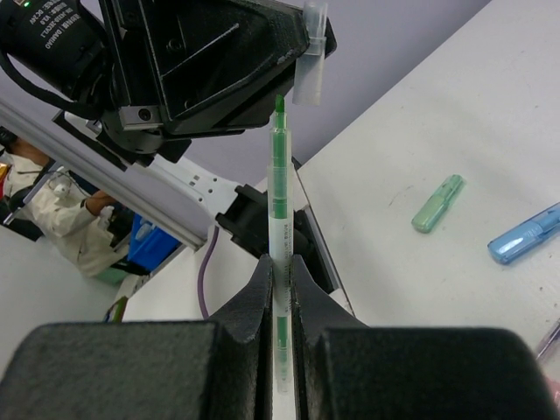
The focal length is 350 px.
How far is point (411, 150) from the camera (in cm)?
52.4
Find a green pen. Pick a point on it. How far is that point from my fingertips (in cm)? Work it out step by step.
Where the fingertips would meet: pixel (283, 256), depth ~ 14.9 cm
Green pen: pixel (434, 209), depth ~ 41.8 cm
Ahead = object depth - fingertip depth = 41.8 - 14.9 = 26.9 cm
Right of the fingertips ~ 18.1 cm
Down from the fingertips ~ -2.5 cm
Distance = sqrt(ahead**2 + right**2 + down**2) = sqrt(26.9**2 + 18.1**2 + (-2.5)**2) = 32.5 cm
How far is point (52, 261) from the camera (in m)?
2.374
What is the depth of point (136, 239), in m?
1.102
